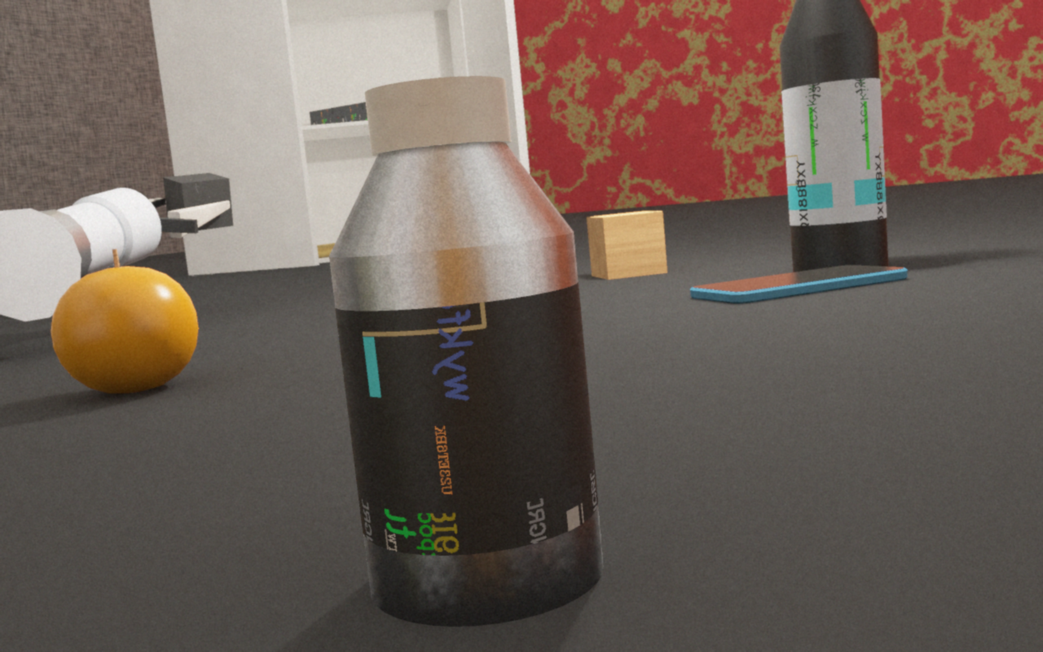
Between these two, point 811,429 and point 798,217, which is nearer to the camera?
point 811,429

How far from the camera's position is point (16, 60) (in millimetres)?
3532

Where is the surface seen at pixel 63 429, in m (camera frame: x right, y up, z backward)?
(-0.208, -0.047, -0.439)

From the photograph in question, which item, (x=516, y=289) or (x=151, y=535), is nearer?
(x=516, y=289)

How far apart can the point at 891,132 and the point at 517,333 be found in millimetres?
3557

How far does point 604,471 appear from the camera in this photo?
0.291 meters

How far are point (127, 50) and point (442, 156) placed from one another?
4.152 m

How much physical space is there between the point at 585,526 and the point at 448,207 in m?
0.073

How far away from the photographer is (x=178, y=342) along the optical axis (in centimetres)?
51.0

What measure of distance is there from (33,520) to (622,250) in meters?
0.674

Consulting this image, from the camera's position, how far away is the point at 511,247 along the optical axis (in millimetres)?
187

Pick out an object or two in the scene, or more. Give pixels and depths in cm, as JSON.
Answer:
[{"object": "phone", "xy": [797, 284], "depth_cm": 65.6}, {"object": "cube", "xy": [199, 196], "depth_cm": 99.3}]

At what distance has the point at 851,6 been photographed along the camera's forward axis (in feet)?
2.463

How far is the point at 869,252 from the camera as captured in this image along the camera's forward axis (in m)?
0.767

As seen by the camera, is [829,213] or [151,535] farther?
[829,213]

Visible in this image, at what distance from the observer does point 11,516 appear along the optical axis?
0.306 m

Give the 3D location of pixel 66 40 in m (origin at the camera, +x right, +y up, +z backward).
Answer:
(-1.739, 1.091, -3.681)

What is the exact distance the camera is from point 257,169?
1.703 m
